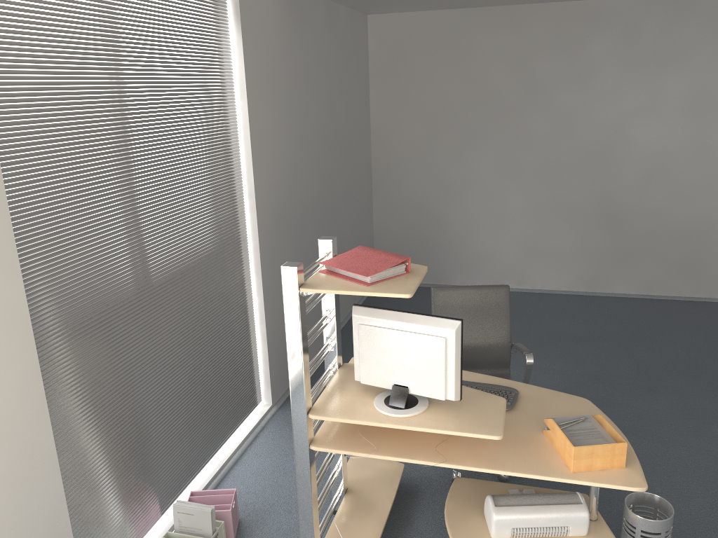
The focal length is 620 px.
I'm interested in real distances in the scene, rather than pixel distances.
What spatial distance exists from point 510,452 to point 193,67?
2581mm

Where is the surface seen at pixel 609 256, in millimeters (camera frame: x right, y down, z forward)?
(2668, -131, 6618)

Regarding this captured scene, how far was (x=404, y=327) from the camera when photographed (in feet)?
8.86

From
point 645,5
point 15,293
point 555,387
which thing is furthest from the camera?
point 645,5

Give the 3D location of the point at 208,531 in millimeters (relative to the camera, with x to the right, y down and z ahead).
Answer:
(-735, 1284, 3040)

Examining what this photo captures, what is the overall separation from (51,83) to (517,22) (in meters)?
5.01

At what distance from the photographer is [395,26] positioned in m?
6.54

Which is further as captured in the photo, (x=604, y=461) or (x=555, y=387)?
(x=555, y=387)

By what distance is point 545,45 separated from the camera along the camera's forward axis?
20.4ft

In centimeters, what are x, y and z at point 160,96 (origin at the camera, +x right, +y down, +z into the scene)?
(-101, -88, 316)

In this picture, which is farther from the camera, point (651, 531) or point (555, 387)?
point (555, 387)

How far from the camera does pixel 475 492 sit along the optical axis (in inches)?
123

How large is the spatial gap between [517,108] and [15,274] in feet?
17.6

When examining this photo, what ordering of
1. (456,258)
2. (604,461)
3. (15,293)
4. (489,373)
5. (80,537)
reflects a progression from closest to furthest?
(15,293), (604,461), (80,537), (489,373), (456,258)

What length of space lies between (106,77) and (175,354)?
147cm

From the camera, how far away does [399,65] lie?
6.64 m

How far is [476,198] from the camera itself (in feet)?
22.4

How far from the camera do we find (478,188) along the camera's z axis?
6.78 metres

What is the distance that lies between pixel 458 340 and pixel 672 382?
2983mm

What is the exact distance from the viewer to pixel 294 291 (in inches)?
101

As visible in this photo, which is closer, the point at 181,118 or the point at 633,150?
the point at 181,118

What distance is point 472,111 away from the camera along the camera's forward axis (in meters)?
6.57

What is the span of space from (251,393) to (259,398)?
0.52ft
